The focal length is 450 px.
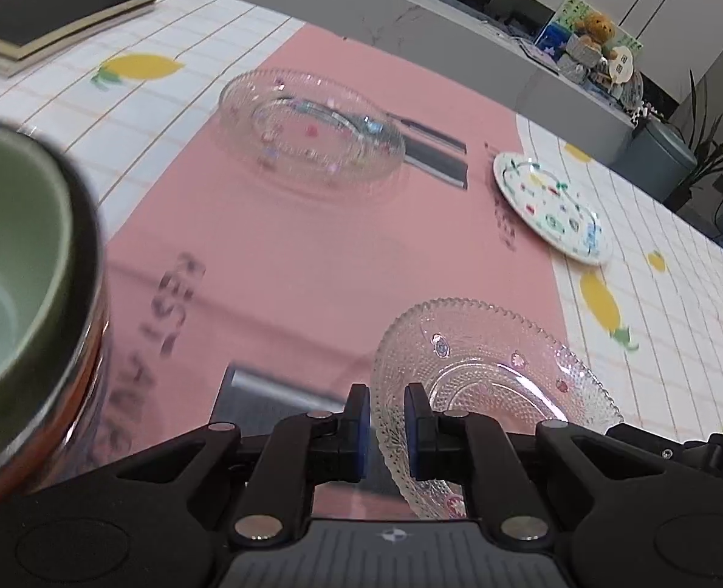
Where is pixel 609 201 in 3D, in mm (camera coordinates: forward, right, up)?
(514, 319, 119)

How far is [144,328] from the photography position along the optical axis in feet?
0.632

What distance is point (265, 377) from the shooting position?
203mm

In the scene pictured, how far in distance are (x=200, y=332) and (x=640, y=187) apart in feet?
5.458

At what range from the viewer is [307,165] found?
12.20 inches

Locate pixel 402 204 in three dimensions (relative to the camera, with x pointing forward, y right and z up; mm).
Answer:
(324, 29, 65)

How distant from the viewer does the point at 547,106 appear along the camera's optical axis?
4.726 feet

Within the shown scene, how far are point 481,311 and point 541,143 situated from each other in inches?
16.41

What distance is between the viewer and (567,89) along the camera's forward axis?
1.377 meters

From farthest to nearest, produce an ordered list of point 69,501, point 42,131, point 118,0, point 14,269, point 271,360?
point 118,0 > point 42,131 > point 271,360 > point 14,269 > point 69,501

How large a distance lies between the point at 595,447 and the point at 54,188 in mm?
151

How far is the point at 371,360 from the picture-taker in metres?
0.232

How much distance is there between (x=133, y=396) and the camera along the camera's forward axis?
0.172 m

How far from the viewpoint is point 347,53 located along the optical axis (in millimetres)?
470

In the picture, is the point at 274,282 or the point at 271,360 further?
the point at 274,282

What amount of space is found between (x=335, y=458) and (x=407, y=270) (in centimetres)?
19.7

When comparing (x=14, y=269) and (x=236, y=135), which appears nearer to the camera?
(x=14, y=269)

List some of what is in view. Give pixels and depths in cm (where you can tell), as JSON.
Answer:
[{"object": "glass dish", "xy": [488, 368]}, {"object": "pink mat", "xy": [294, 246], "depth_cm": 25.9}]
